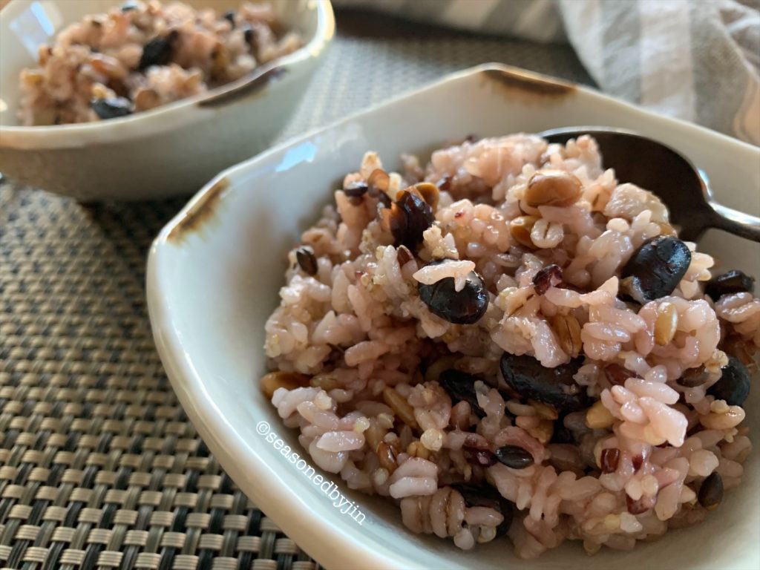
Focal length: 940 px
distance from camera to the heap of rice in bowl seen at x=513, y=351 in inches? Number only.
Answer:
6.1
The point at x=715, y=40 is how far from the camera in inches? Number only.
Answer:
9.0
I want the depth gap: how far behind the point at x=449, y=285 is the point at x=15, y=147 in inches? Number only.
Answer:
1.7
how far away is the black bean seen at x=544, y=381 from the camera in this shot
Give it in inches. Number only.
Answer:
6.0
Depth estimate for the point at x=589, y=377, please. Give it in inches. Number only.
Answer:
6.0
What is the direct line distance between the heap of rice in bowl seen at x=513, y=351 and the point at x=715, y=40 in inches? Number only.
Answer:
4.7
